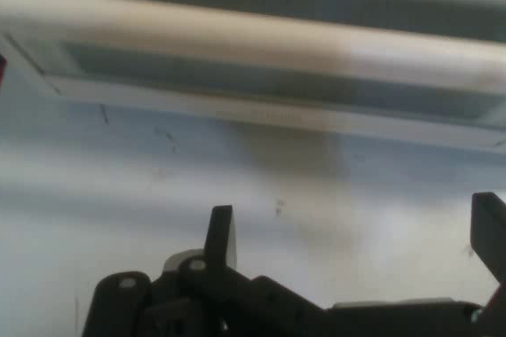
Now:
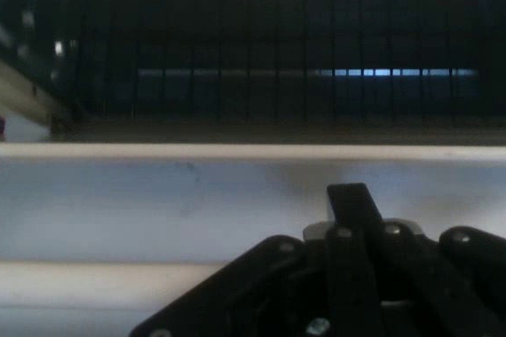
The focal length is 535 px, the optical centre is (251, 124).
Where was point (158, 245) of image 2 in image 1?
[130, 201]
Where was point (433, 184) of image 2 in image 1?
[384, 175]
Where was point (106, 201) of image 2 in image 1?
[86, 157]
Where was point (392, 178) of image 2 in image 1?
[348, 166]
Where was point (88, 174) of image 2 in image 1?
[73, 131]
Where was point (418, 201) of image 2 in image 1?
[369, 189]
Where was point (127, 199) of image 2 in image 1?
[106, 158]
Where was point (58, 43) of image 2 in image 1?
hidden
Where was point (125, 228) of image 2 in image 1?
[101, 183]
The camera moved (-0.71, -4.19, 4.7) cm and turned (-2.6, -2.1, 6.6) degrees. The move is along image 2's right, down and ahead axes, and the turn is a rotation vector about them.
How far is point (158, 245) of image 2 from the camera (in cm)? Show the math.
Same point in image 1: (130, 201)
Lens distortion: small
With the camera's turn undone = (130, 201) rotated by (2.6, 2.1, -6.6) degrees = (159, 188)
Disparity in y = 188 - 245 = -57 px
Pixels from centre = 188 - 124 = 64 px
Depth = (focal length · move down - pixels from centre · move ahead) / disparity = (535 · (-4.19) - 64 · 4.7) / (-57) = (-2241.65 - 300.8) / (-57) = -2542.45 / (-57) = 44.6 cm
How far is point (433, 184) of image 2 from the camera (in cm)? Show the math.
Same point in image 1: (384, 175)
Lens distortion: small
With the camera's turn undone = (384, 175) rotated by (2.6, 2.1, -6.6) degrees = (408, 134)
Disparity in y = 134 - 184 = -50 px
Pixels from centre = 134 - 124 = 10 px
Depth = (focal length · move down - pixels from centre · move ahead) / disparity = (535 · (-4.19) - 10 · 4.7) / (-50) = (-2241.65 - 47) / (-50) = -2288.65 / (-50) = 45.8 cm
